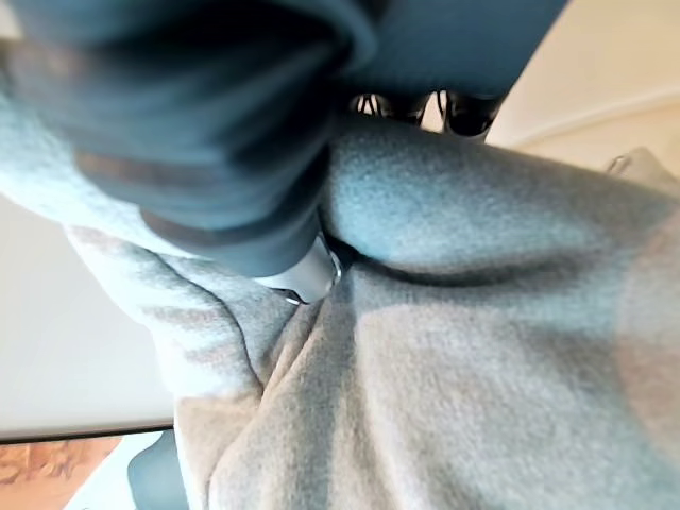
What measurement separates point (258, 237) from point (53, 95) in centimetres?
3.7

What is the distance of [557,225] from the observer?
72mm

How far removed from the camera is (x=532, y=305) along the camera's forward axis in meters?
0.08

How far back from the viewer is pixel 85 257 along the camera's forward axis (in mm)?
88

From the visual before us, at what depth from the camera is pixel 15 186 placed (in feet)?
0.20

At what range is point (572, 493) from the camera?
69 mm

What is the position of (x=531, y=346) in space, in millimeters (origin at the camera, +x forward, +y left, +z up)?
(75, -47, -17)

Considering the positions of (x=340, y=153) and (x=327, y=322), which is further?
(x=327, y=322)

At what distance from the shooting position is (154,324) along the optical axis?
0.10 meters

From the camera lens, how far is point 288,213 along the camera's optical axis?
0.07 meters

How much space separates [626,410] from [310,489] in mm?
73

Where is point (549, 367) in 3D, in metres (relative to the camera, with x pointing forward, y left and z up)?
(0.074, -0.049, -0.021)

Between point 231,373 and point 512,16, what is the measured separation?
110 millimetres

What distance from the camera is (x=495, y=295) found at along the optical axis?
79 millimetres

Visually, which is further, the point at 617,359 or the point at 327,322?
the point at 327,322

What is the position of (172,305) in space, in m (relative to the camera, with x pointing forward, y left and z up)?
(0.097, 0.044, -0.010)

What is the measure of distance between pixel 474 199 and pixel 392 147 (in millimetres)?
21

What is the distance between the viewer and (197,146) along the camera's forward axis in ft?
0.17

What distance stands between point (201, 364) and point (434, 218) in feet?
0.28

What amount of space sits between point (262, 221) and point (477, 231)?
4.7 centimetres
